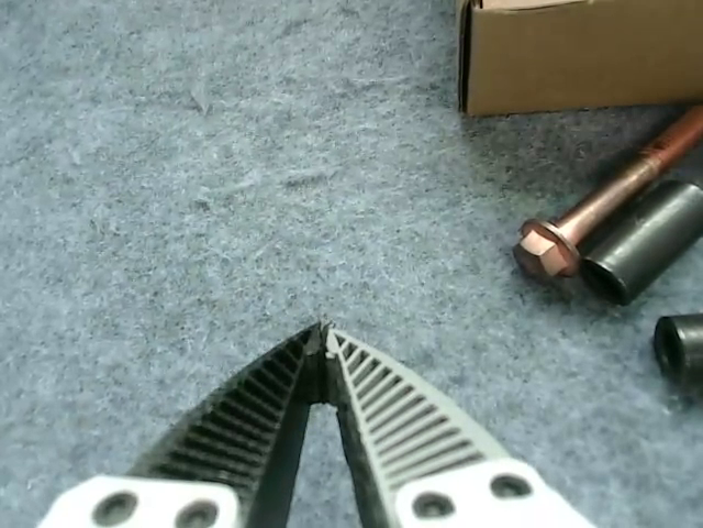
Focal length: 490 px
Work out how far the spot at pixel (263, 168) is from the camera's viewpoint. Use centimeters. roughly 18.1 cm
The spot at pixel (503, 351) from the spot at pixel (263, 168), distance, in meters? roughly 0.104 m
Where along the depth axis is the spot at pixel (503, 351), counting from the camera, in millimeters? roughly 147 mm
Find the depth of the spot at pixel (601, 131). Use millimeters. roughly 160 mm
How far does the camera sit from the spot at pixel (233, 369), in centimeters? roughly 16.2 cm
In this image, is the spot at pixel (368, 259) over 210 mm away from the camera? no
